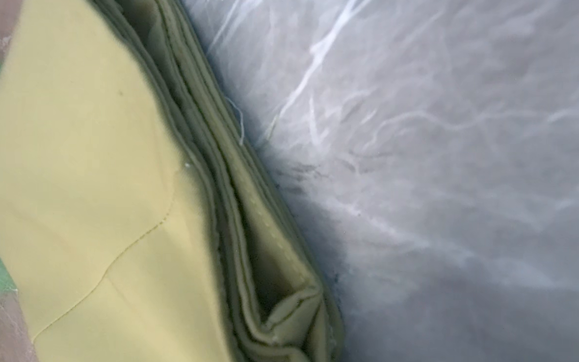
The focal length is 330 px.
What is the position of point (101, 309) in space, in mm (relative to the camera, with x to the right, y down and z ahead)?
(-75, 48, 135)

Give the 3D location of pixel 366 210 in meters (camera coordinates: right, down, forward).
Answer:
(0.020, 0.007, 0.084)

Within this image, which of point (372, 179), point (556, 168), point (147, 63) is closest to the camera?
point (556, 168)

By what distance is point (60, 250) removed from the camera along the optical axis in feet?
0.497

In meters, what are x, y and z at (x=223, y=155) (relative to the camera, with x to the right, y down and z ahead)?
(-0.020, -0.007, 0.103)

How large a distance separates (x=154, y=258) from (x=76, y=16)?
82mm

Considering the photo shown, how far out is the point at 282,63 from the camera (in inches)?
3.94

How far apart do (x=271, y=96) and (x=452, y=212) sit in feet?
0.200

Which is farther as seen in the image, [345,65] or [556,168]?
[345,65]

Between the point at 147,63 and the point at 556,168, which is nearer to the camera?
the point at 556,168

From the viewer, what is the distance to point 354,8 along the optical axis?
0.278 ft

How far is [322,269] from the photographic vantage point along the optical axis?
0.094 metres

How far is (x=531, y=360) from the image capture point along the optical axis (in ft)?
0.203

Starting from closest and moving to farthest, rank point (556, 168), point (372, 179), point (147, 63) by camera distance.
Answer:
point (556, 168) < point (372, 179) < point (147, 63)

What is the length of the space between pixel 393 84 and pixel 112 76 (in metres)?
0.091

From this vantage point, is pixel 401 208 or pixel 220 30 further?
pixel 220 30

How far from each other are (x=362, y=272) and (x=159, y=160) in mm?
69

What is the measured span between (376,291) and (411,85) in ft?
0.159

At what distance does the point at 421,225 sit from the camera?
7.5 cm

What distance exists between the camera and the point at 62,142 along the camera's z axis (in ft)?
0.440

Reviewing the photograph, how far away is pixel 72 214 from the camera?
138 millimetres

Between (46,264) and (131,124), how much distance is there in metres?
0.101

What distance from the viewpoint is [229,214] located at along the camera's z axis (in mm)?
96
